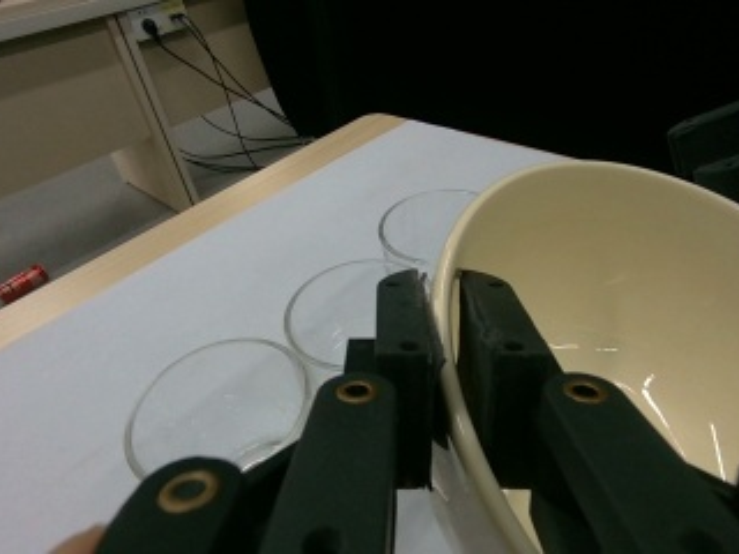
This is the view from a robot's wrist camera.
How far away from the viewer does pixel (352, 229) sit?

Approx. 17.3 in.

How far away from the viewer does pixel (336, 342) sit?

Approx. 10.6 in.

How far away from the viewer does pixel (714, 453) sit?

Approx. 5.0 in.

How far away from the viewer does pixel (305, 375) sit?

Approx. 8.3 in.

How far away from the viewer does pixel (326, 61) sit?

Approx. 58.2 in.

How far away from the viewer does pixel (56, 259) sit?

Approx. 69.8 in.

